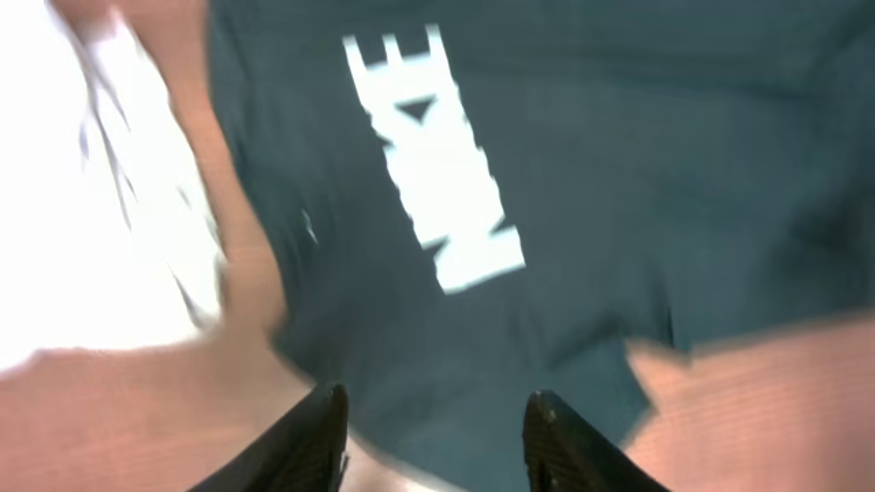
(1) Exercise: find the lateral displacement from the fingertips to the T-shirt at (617, 178).
Solution: 16.9 cm to the right
(2) How far in the gripper's pointing direction does the T-shirt at (617, 178) lie beyond the fingertips?
Solution: roughly 33.8 cm
